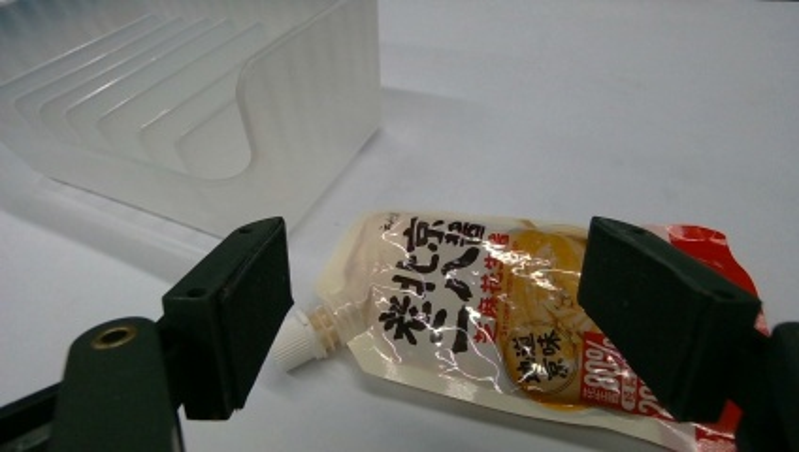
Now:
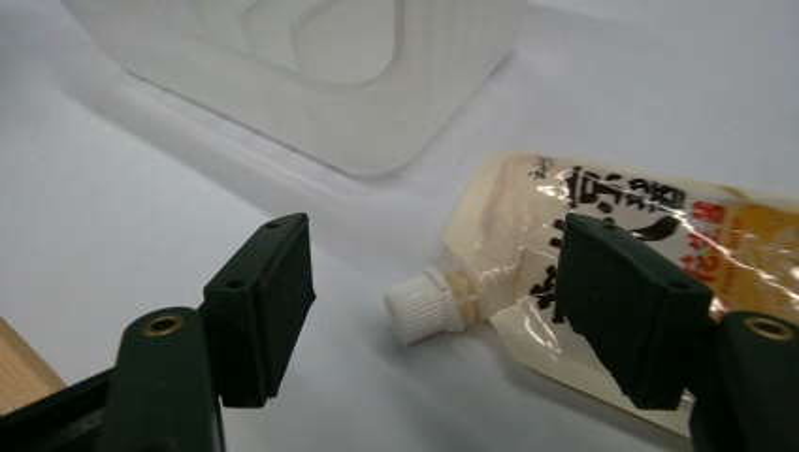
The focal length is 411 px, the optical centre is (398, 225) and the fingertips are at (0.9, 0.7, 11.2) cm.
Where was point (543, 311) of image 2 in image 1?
[388, 332]
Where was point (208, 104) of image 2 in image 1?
[124, 200]
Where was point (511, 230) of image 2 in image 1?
[364, 273]
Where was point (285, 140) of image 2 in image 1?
[191, 224]
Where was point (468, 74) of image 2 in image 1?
[334, 155]
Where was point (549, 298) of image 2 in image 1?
[393, 321]
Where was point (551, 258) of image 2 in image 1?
[393, 290]
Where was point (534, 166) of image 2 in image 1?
[383, 221]
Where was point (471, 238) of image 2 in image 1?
[335, 283]
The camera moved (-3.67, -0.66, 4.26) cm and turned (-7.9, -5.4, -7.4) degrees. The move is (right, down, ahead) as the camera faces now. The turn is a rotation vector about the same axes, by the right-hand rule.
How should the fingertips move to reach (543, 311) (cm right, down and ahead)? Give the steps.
In image 1: (388, 332)
Lens distortion: small
With the camera's turn undone = (388, 332) rotated by (7.9, 5.4, 7.4) degrees = (417, 274)
Parallax in x = 417 - 543 = -126 px
Pixels from centre = 417 - 398 = 19 px
Depth = (focal length · move right - pixels from centre · move ahead) / parallax = (411 · (-3.67) - 19 · 4.26) / (-126) = (-1508.37 - 80.94) / (-126) = -1589.31 / (-126) = 12.6 cm
Right of the camera = (x - centre x) · depth / focal length = (543 - 398) · 12.6 / 411 = 4.4 cm
Down from the camera = (y - centre y) · depth / focal length = (311 - 225) · 12.6 / 411 = 2.6 cm
From the fingertips = (right, down, depth) - fingertips = (4.4, 2.6, 12.6) - (0.9, 0.7, 11.2) = (3.5, 1.9, 1.4) cm
Between the fingers? no
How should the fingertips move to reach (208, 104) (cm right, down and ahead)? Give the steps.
In image 1: (124, 200)
Lens distortion: small
With the camera's turn undone = (124, 200) rotated by (7.9, 5.4, 7.4) degrees = (180, 114)
Parallax in x = 180 - 208 = -28 px
Pixels from centre = 180 - 398 = -218 px
Depth = (focal length · move right - pixels from centre · move ahead) / parallax = (411 · (-3.67) - (-218) · 4.26) / (-28) = (-1508.37 - (-928.68)) / (-28) = -579.69 / (-28) = 20.7 cm
Right of the camera = (x - centre x) · depth / focal length = (208 - 398) · 20.7 / 411 = -9.6 cm
Down from the camera = (y - centre y) · depth / focal length = (104 - 225) · 20.7 / 411 = -6.1 cm
From the fingertips = (right, down, depth) - fingertips = (-9.6, -6.1, 20.7) - (0.9, 0.7, 11.2) = (-10.5, -6.8, 9.5) cm
Between the fingers? no
